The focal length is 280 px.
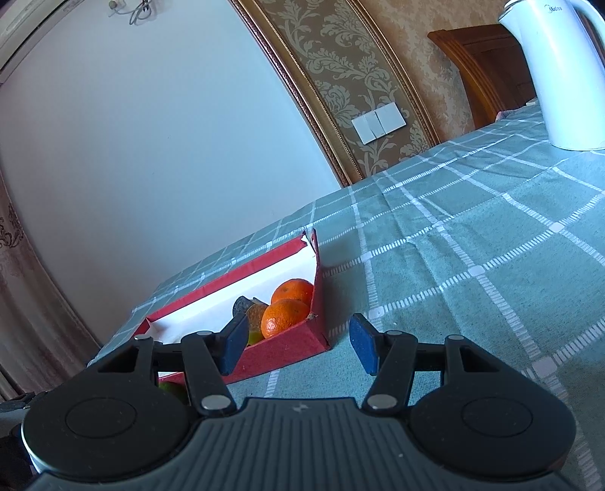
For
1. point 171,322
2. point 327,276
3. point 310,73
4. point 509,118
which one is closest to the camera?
point 327,276

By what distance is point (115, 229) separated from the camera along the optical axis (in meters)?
0.898

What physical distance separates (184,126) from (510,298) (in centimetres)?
97.0

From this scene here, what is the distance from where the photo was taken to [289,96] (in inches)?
30.01

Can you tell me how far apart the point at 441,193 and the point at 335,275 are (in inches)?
7.63

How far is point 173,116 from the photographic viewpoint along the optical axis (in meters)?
0.812

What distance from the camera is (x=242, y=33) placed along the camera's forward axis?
730 mm

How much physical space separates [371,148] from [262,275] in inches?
25.43

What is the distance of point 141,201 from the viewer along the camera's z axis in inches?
34.83

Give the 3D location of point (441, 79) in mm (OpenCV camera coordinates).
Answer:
(547, -666, 840)

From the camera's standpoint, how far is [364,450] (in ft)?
0.137

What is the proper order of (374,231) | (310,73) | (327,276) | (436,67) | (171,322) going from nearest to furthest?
1. (327,276)
2. (374,231)
3. (171,322)
4. (310,73)
5. (436,67)

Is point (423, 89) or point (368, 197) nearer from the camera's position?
point (368, 197)

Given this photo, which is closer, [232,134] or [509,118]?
[509,118]

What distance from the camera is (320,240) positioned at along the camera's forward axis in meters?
0.432

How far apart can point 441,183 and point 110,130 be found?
105.6 cm

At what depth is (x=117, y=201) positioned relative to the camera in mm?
872

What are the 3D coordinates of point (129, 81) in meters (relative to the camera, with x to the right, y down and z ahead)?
(-0.618, -0.625, 0.754)

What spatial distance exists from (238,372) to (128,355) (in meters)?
0.161

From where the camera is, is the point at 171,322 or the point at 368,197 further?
the point at 368,197

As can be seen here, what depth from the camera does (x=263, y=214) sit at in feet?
3.072

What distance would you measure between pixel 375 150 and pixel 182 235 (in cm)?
71.1

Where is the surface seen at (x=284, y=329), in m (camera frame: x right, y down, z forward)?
(-0.012, 0.059, 0.211)
